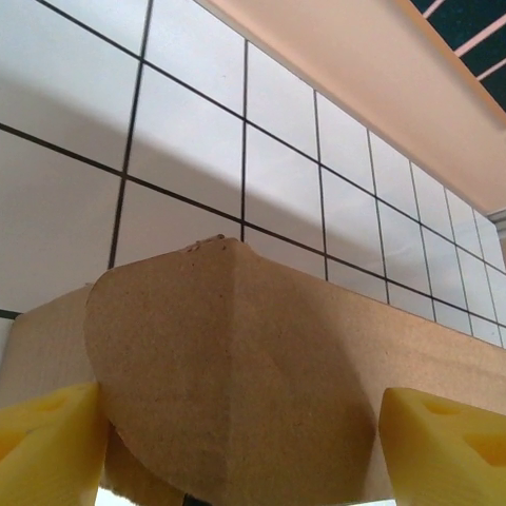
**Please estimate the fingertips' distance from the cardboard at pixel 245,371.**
2.2 centimetres

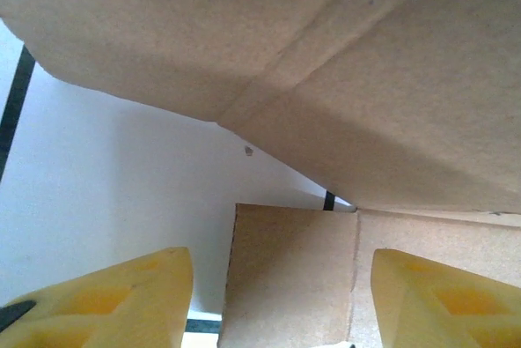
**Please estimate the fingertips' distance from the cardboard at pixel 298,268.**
2.4 centimetres

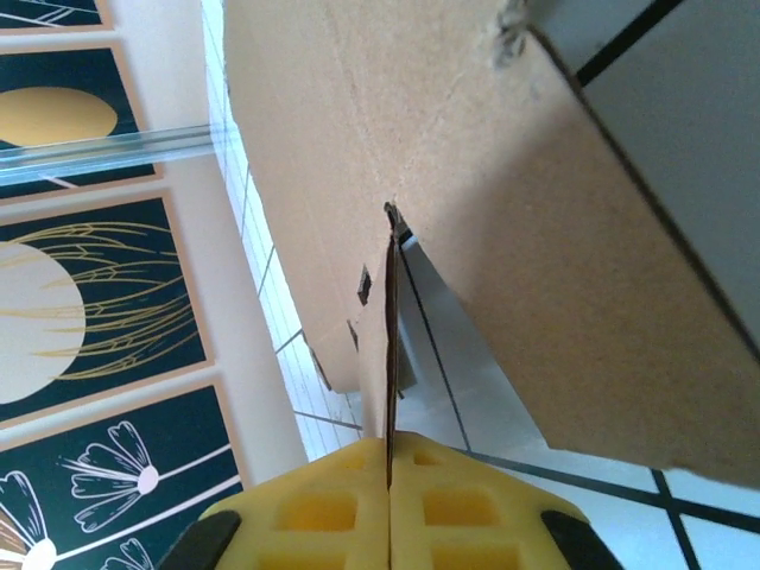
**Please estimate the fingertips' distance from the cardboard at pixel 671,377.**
6.2 centimetres

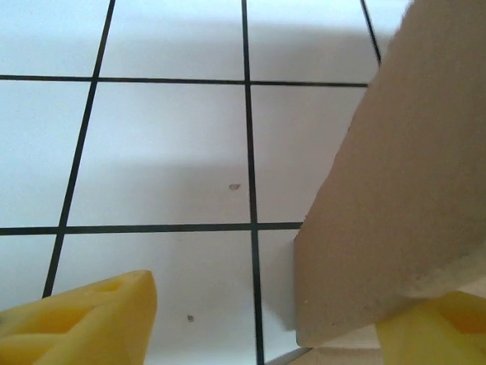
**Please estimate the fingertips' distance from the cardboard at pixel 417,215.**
5.2 centimetres

